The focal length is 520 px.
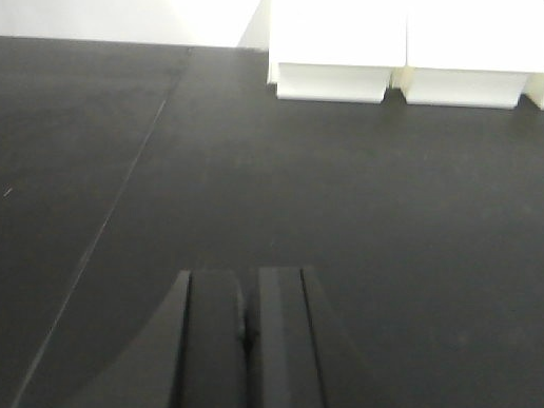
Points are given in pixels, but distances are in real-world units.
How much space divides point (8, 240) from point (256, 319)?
0.345 metres

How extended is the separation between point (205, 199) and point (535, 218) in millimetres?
274

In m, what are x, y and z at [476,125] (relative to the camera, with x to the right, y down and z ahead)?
(0.228, -0.088, 0.594)

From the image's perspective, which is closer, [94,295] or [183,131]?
[94,295]

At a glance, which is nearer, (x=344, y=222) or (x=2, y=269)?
(x=2, y=269)

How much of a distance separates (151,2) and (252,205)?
485 millimetres

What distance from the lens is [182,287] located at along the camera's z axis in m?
0.107

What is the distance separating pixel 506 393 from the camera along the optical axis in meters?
0.300

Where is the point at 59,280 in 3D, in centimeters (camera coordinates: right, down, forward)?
(-14.4, 5.2, 35.1)

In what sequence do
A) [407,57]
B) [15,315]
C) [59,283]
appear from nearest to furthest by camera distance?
[15,315] → [59,283] → [407,57]

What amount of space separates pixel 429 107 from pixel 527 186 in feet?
0.587

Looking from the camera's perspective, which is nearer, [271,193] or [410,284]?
[410,284]

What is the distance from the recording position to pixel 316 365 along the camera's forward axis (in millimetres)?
84

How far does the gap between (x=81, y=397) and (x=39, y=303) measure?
29.1 centimetres

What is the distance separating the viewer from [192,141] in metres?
0.533

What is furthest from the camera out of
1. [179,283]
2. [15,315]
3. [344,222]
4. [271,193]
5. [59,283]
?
[271,193]

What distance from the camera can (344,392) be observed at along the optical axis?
0.077m

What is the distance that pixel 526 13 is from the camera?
60.5 centimetres

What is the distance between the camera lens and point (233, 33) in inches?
31.49

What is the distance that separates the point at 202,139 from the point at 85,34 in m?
0.400

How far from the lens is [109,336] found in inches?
12.37

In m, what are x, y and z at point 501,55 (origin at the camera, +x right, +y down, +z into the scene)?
(0.258, -0.168, 0.597)

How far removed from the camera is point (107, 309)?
0.332 m
